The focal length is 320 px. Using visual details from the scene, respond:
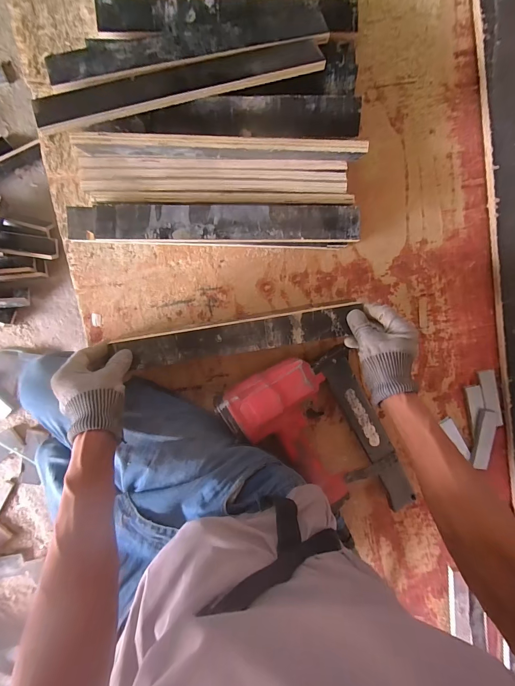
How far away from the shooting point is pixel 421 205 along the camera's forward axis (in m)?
0.53

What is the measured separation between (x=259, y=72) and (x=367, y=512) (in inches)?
28.27

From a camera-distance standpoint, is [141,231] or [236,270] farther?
[236,270]

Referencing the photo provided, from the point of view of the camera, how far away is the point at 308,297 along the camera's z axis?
1.749ft

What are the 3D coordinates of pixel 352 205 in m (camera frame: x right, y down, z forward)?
(0.137, -0.198, 0.462)

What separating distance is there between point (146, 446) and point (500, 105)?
29.28 inches

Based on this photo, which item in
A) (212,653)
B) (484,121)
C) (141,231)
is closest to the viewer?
(212,653)

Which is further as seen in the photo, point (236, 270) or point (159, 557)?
point (236, 270)

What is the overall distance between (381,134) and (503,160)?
0.20 meters

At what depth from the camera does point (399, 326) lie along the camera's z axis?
43.1 centimetres

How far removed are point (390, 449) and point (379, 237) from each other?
1.161 ft

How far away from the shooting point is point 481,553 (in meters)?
0.33

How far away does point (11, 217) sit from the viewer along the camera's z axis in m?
1.10

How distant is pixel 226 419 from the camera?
18.44 inches

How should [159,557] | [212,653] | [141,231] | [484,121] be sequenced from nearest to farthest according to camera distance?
[212,653] → [159,557] → [141,231] → [484,121]

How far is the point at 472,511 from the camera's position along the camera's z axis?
1.115ft

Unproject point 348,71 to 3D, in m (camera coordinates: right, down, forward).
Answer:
(0.131, -0.389, 0.459)

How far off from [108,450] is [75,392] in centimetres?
8.1

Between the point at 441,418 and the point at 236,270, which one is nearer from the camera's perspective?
the point at 236,270

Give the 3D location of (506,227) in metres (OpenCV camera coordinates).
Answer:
(0.404, -0.187, 0.520)

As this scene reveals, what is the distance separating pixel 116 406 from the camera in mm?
397

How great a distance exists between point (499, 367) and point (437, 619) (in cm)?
50.5

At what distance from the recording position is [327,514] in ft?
1.42
